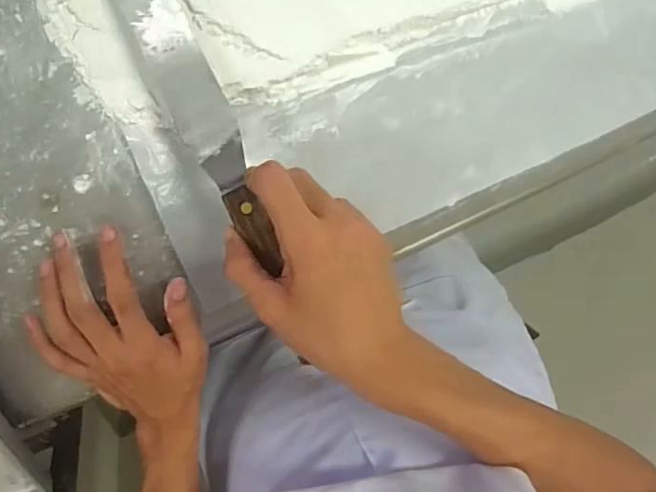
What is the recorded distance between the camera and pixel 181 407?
39.0cm

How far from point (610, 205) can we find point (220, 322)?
4.368ft

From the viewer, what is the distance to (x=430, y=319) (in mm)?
501

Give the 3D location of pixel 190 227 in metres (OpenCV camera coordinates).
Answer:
(-0.093, -0.013, 0.384)

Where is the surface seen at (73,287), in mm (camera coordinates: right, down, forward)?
(-157, 25, 334)

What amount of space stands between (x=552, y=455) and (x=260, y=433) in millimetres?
215

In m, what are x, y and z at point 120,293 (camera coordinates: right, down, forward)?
(-0.125, 0.029, 0.335)

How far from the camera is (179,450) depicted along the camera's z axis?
391 mm

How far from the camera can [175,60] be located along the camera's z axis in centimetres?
33.4

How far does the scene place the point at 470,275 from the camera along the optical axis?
1.934 ft

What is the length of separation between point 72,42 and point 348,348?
0.833 ft

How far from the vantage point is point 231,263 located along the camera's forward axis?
0.323 meters

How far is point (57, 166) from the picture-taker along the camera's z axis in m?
0.349

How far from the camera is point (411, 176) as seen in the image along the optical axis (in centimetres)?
43.1

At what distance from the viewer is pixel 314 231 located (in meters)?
0.295
